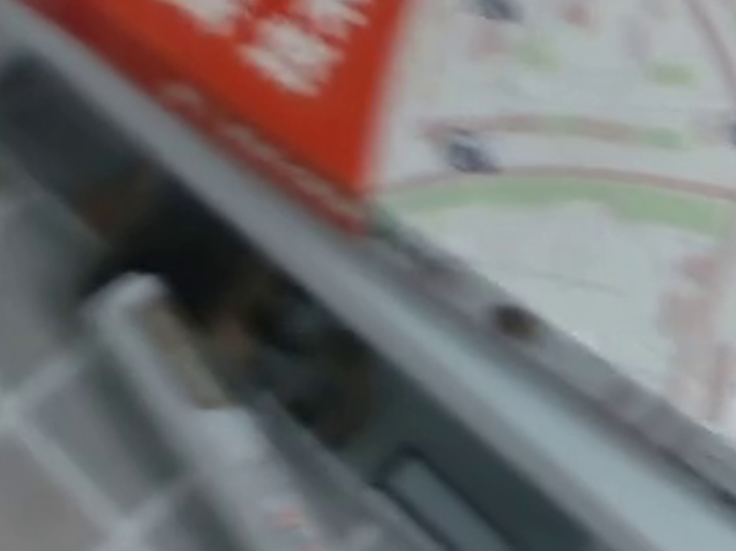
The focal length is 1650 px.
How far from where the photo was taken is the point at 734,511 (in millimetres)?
378

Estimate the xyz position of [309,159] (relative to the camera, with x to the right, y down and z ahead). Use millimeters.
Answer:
(-13, -25, 356)

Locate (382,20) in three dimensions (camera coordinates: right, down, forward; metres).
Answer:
(0.003, -0.057, 0.375)

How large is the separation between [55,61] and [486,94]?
0.096 m

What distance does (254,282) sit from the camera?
39.7 cm

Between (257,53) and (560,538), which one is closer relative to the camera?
(257,53)

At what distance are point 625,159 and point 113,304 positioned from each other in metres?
0.122

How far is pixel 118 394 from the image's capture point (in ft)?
1.242

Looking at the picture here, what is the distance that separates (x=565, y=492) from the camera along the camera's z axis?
14.69 inches

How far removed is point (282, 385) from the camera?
1.280 feet

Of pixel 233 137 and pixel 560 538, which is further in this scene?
pixel 560 538

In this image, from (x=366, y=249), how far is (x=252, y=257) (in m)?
0.043

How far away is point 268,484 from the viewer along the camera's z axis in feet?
1.205

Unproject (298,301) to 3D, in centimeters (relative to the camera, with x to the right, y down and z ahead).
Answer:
(-1.7, 0.6, 39.9)

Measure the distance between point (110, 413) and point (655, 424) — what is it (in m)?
0.124

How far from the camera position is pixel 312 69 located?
36.4cm

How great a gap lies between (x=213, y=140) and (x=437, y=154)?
0.049 m

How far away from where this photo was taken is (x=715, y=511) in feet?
1.234

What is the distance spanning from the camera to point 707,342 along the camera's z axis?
374mm

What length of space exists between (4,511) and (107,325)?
4.8 cm
